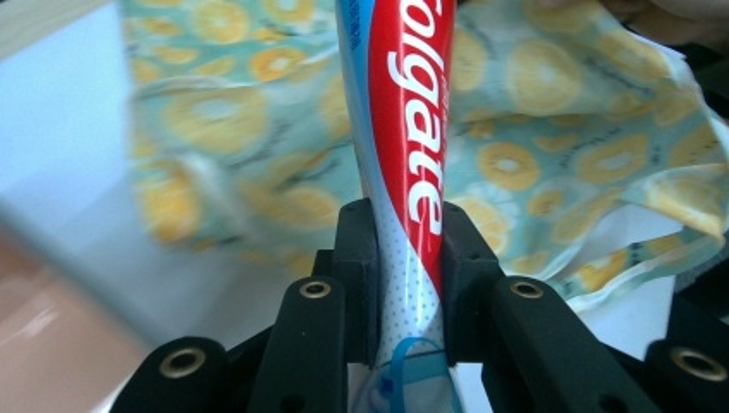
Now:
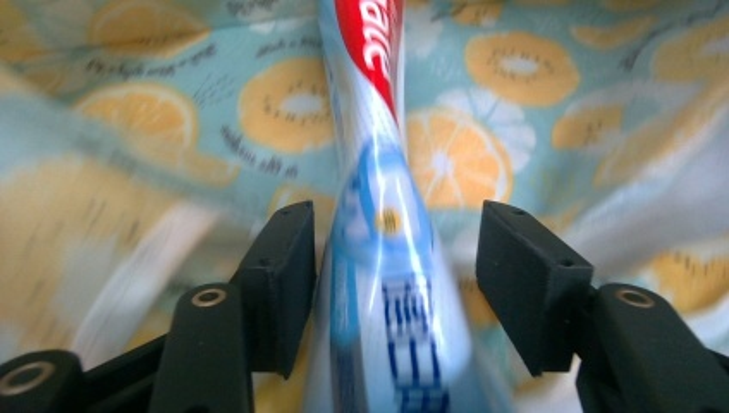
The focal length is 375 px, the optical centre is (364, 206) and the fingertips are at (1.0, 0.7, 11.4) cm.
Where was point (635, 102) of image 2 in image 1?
[568, 191]
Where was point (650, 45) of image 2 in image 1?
[575, 154]
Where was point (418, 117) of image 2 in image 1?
[457, 200]
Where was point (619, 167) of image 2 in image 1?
[562, 228]
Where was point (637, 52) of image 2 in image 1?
[568, 157]
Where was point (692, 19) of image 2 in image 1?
[595, 141]
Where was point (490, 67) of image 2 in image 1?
[491, 167]
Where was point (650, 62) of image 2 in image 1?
[575, 166]
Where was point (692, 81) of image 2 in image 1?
[594, 183]
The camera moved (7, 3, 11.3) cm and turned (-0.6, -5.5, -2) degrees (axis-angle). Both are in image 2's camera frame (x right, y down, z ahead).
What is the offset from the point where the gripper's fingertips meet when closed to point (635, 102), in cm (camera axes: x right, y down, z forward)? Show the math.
Same point in image 1: (568, 191)
Lens distortion: small
With the camera's turn undone = (568, 191) rotated by (0.6, 5.5, 2) degrees = (618, 194)
Parallax in y = 194 − 102 = 92 px
Pixels from centre = 194 − 206 = -12 px
Depth = (focal length × move down − pixels from centre × move ahead) ÷ parallax = (375 × 3 − (-12) × 11.3) ÷ 92 = (1125 − (-135.6)) ÷ 92 = 1260.6 ÷ 92 = 13.7 cm
Right of the camera = (x − centre x) × depth ÷ focal length = (635 − 364) × 13.7 ÷ 375 = 9.9 cm
Down from the camera = (y − centre y) × depth ÷ focal length = (102 − 206) × 13.7 ÷ 375 = -3.8 cm
Offset = (right, down, depth) − fingertips = (9.9, -3.8, 13.7) − (1.0, 0.7, 11.4) = (8.9, -4.5, 2.3) cm
Would closing now pinch that exact spot? no
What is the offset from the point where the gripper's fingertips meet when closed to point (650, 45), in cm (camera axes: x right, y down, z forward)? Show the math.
Same point in image 1: (575, 154)
Lens distortion: small
With the camera's turn undone = (575, 154) rotated by (0.6, 5.5, 2) degrees = (628, 155)
Parallax in y = 155 − 45 = 110 px
Pixels from centre = 155 − 206 = -51 px
Depth = (focal length × move down − pixels from centre × move ahead) ÷ parallax = (375 × 3 − (-51) × 11.3) ÷ 110 = (1125 − (-576.3)) ÷ 110 = 1701.3 ÷ 110 = 15.5 cm
Right of the camera ≈ 12.0 cm
Down from the camera ≈ -6.8 cm
Offset = (right, down, depth) − fingertips = (12.0, -6.8, 15.5) − (1.0, 0.7, 11.4) = (11.0, -7.5, 4.1) cm
Would closing now pinch that exact spot? no
